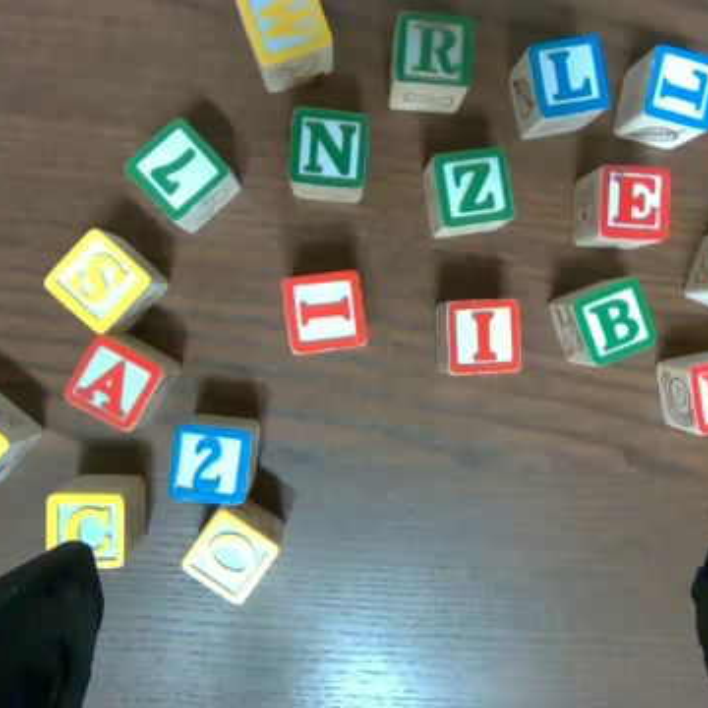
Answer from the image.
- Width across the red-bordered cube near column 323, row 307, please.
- 3 centimeters
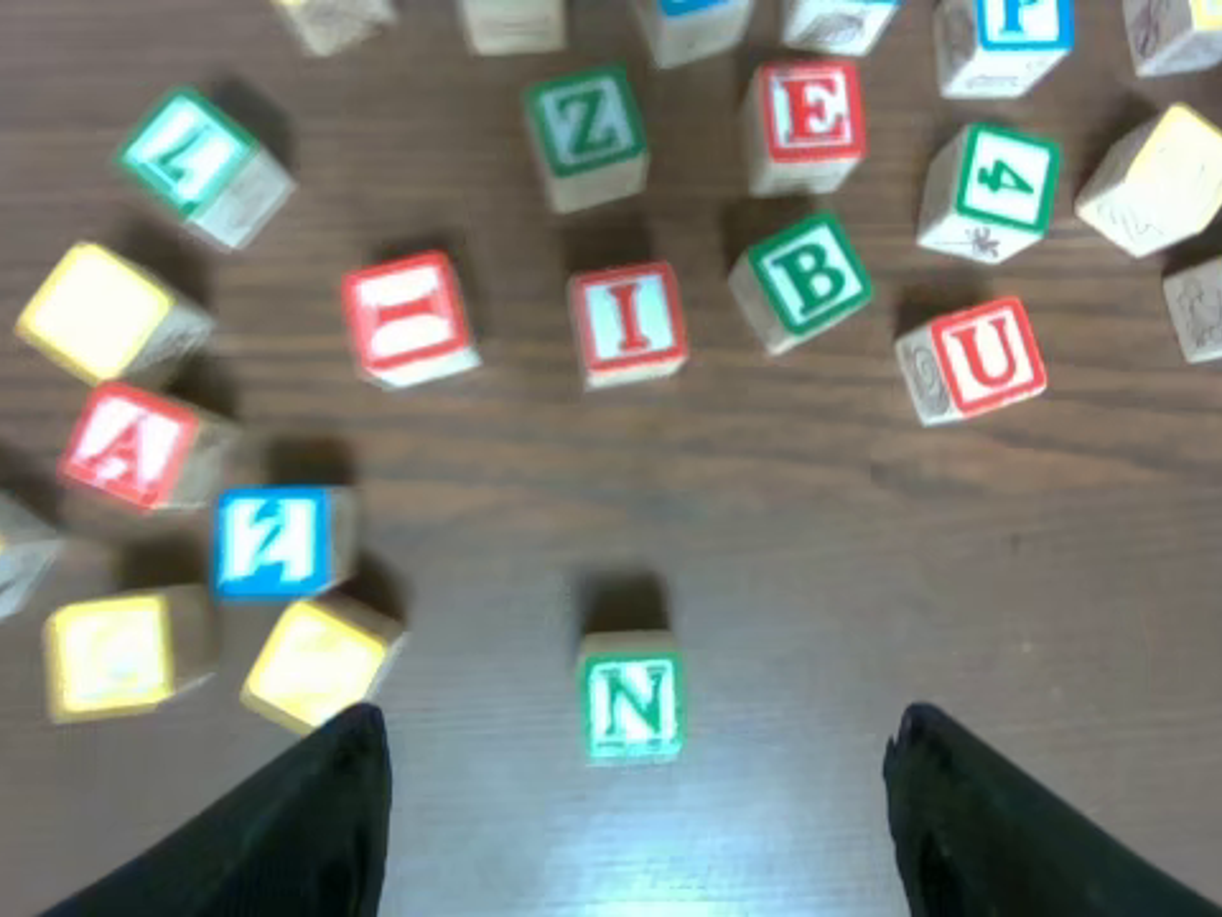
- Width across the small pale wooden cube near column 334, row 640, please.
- 3 centimeters
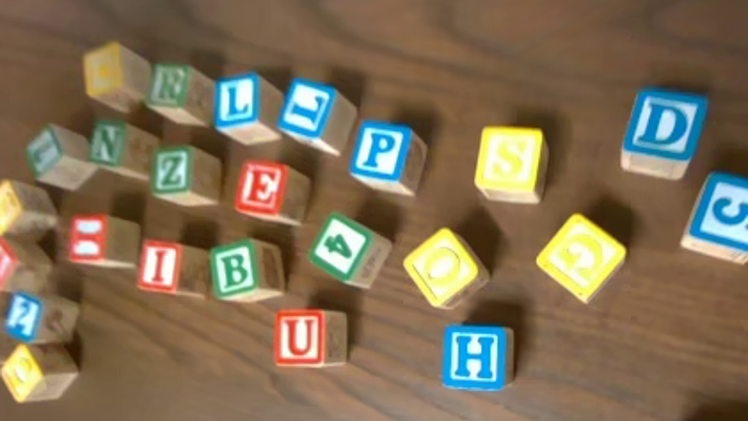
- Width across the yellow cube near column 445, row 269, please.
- 3 centimeters
